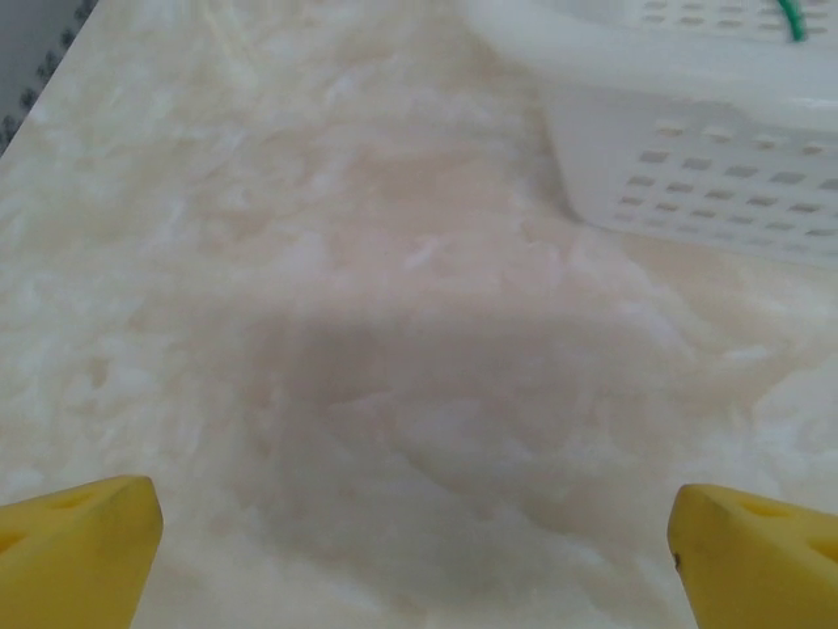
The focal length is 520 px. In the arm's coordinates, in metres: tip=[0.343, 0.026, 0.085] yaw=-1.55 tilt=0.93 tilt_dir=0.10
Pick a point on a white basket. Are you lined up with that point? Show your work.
White basket: at (694, 121)
Spot straight below the gripper: (437, 537)
Offset right in the picture ≈ 0.065 m
Offset up in the picture ≈ 0.083 m
Picture right, in the arm's axes = (cos(yaw), sin(yaw)) = (cos(-1.55), sin(-1.55)) = (0.021, -1.000)
Picture up, in the arm's axes = (-sin(yaw), cos(yaw)) = (1.000, 0.021)
Move = offset right × picture right + offset up × picture up = 0.065 × (0.021, -1.000) + 0.083 × (1.000, 0.021) = (0.084, -0.063) m
New position = tip + move = (0.343, 0.026) + (0.084, -0.063) = (0.427, -0.037) m
Length of the move = √(0.084² + (-0.063)²) = 0.105 m
Lined up (within 0.02 m)? 0.105 ≥ 0.02, so no
